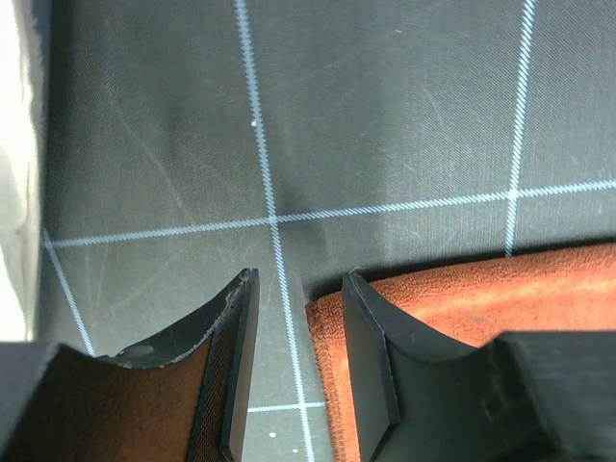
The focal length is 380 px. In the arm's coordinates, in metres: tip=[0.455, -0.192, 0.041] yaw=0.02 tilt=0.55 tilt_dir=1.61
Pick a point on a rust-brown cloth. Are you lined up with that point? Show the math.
Rust-brown cloth: pixel (559, 289)
Spot straight below the gripper: (301, 256)
Offset right in the picture ≈ 0.119 m
Offset up in the picture ≈ -0.013 m
Picture right, in the arm's axes = (cos(yaw), sin(yaw)) = (cos(0.02), sin(0.02)) = (1.000, 0.020)
Picture up, in the arm's axes = (-sin(yaw), cos(yaw)) = (-0.020, 1.000)
Move = offset right × picture right + offset up × picture up = 0.119 × (1.000, 0.020) + (-0.013) × (-0.020, 1.000) = (0.119, -0.011) m
New position = tip + move = (0.455, -0.192) + (0.119, -0.011) = (0.574, -0.203) m
Distance to move = √(0.119² + (-0.011)²) = 0.120 m
Lined up (within 0.02 m)? 0.120 ≥ 0.02, so no
